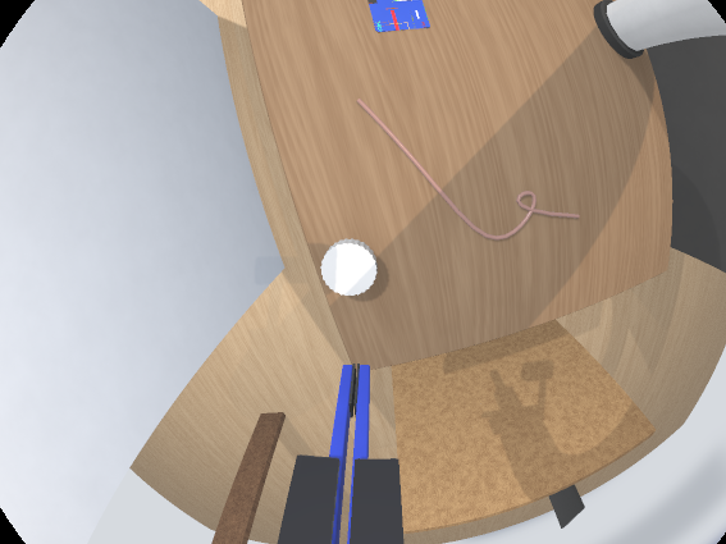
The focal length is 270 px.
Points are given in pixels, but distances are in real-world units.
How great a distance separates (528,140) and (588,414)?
578 millimetres

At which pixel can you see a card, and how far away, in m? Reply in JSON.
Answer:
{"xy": [395, 1], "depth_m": 0.173}

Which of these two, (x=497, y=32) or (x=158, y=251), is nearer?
(x=497, y=32)

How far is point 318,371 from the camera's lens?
117.1cm

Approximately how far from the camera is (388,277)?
27.4cm

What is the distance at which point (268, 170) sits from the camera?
2.896 feet

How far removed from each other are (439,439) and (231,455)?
72.14 inches

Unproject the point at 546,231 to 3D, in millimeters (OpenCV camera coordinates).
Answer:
(199, -46, 247)

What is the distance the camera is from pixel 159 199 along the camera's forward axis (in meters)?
0.427

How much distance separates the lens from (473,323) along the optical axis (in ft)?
0.945

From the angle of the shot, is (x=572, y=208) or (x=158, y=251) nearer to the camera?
(x=572, y=208)

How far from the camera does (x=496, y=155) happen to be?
0.740 ft

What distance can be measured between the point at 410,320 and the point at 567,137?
0.274m

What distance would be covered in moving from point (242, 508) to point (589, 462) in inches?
46.99

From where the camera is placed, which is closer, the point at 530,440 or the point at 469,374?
the point at 530,440

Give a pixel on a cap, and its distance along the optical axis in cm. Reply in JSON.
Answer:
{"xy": [348, 266], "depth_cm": 25.3}

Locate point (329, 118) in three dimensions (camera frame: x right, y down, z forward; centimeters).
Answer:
(-3.2, -14.2, 22.3)

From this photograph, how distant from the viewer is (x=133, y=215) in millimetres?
356

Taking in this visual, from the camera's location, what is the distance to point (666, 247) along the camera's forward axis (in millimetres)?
235
